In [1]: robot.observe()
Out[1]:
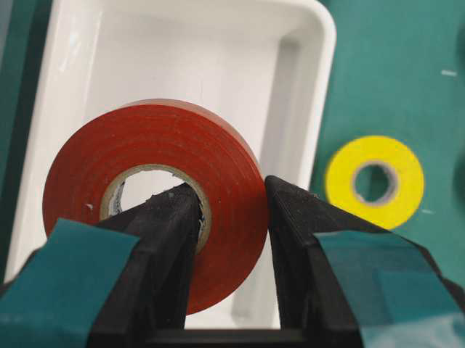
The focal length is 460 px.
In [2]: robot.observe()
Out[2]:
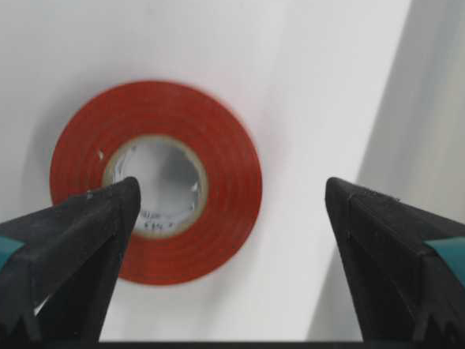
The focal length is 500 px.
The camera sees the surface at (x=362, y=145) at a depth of 0.188 m.
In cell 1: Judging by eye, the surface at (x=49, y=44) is 0.363 m from the camera.
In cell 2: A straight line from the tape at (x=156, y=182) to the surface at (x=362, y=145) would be 0.078 m long.
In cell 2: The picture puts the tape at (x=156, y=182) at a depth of 0.189 m.
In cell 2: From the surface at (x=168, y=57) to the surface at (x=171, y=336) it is 0.110 m.
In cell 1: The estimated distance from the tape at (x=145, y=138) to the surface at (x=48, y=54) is 0.264 m.
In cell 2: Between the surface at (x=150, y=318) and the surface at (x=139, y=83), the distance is 0.095 m.
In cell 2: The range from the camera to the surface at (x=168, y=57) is 0.182 m.
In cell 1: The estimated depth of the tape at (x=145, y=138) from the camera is 0.141 m.
